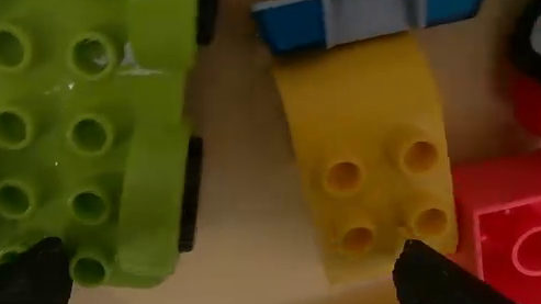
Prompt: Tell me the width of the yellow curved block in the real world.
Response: 30 millimetres

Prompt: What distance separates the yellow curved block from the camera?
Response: 89 millimetres

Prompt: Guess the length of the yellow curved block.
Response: 48 millimetres

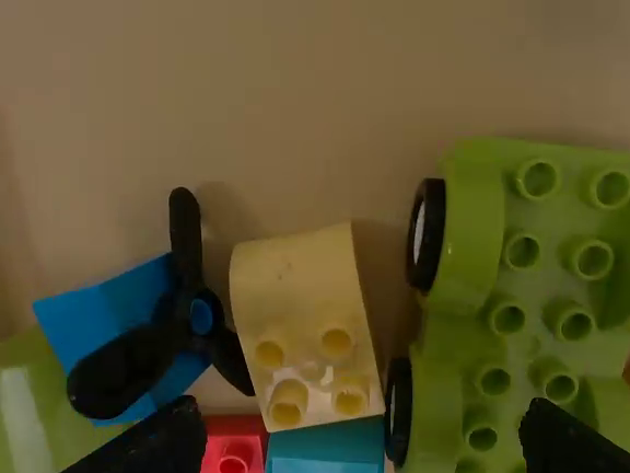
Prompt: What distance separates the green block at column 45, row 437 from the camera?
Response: 101 millimetres

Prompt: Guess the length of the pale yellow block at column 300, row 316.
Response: 49 millimetres

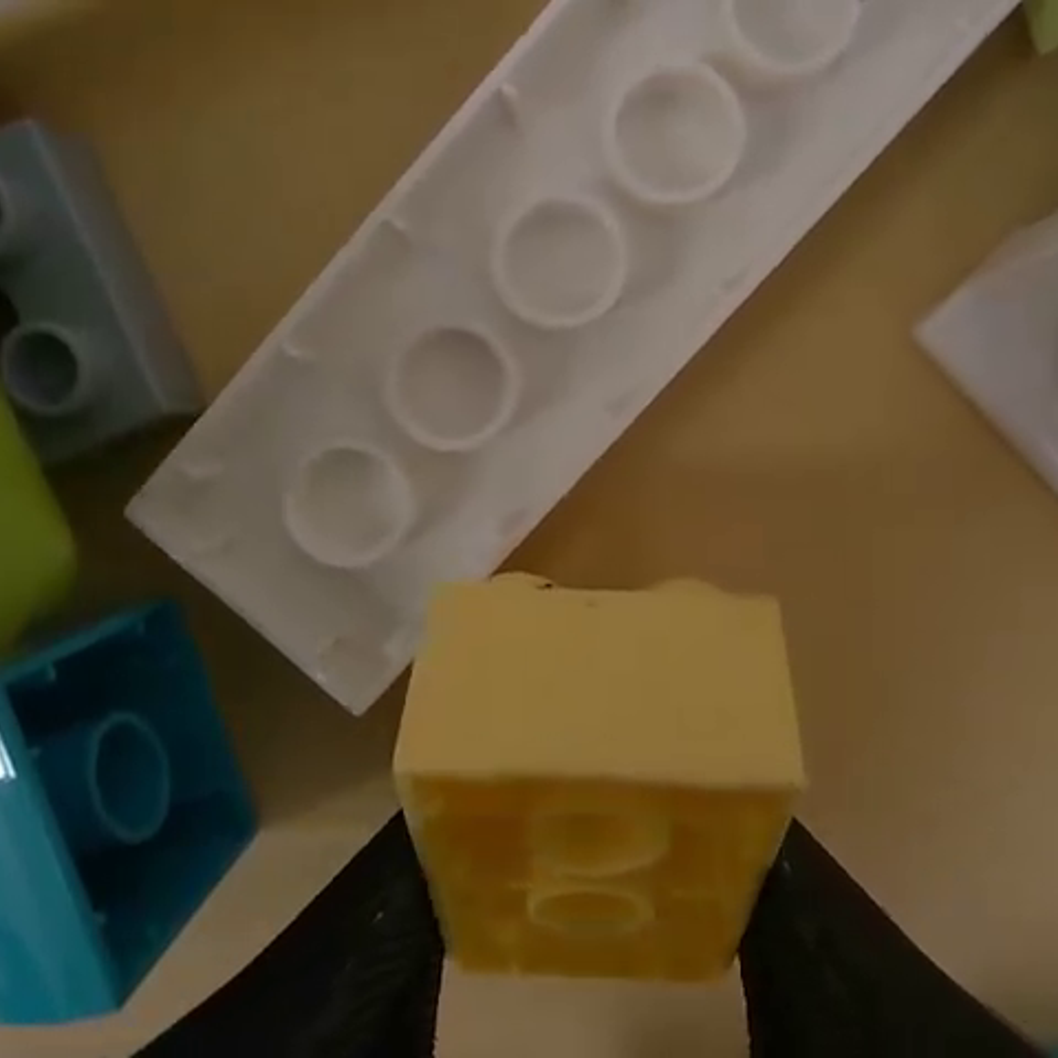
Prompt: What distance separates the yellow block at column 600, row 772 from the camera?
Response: 64 millimetres

